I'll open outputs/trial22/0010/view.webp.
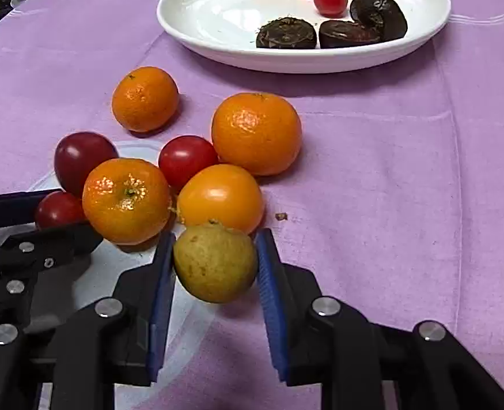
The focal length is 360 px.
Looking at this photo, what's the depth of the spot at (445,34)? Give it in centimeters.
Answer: Looks like 23.1 cm.
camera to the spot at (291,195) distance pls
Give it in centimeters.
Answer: It's roughly 17.5 cm from the lens.
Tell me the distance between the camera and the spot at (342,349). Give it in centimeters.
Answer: Its depth is about 6.9 cm.
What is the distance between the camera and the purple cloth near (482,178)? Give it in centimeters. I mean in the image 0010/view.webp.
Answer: About 15.9 cm.
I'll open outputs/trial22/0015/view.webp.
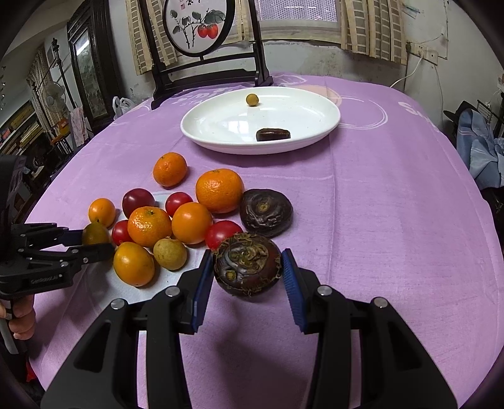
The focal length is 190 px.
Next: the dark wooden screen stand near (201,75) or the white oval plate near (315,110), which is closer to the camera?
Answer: the white oval plate
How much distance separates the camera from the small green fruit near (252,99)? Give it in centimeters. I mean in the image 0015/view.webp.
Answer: Somewhere near 33.6 cm.
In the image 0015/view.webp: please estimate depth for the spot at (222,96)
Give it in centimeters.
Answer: 35.2 cm.
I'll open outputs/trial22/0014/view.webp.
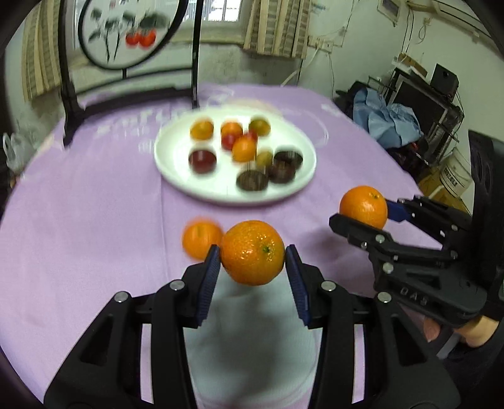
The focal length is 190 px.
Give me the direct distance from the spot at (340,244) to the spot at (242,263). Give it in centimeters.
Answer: It's about 17.2 cm.
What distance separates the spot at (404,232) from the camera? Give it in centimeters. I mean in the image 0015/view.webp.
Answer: About 13.6 cm from the camera.
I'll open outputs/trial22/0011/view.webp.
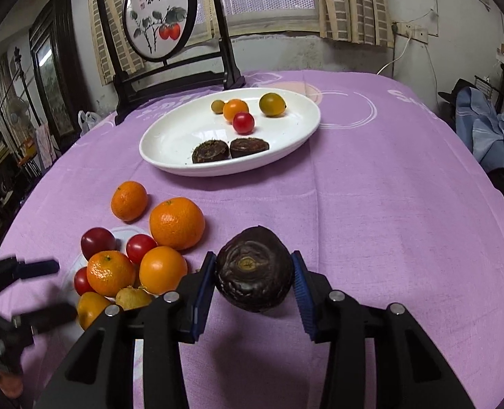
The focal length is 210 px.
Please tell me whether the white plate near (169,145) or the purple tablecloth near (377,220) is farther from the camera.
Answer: The white plate.
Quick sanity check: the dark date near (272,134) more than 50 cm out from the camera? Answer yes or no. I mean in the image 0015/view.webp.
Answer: no
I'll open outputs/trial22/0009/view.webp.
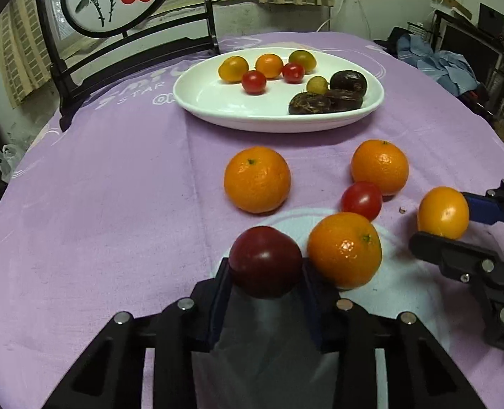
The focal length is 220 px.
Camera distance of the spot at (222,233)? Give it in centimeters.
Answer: Approximately 14.1 cm.
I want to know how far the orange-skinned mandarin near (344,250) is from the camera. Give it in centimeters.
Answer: 9.6 cm.
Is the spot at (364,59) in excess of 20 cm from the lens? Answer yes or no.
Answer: yes
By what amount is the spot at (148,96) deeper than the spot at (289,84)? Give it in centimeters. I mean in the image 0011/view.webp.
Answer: The spot at (148,96) is farther by 9.6 cm.
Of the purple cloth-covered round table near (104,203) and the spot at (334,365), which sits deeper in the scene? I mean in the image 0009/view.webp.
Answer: I think the purple cloth-covered round table near (104,203).
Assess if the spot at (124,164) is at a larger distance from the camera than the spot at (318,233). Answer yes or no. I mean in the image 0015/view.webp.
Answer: yes
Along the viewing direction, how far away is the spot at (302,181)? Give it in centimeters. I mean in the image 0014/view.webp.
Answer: About 24.4 cm from the camera.
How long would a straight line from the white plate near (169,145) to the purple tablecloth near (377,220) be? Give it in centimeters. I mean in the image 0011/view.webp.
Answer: approx 28.4 cm
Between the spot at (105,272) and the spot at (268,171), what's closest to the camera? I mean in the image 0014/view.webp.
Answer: The spot at (105,272) is nearer the lens.
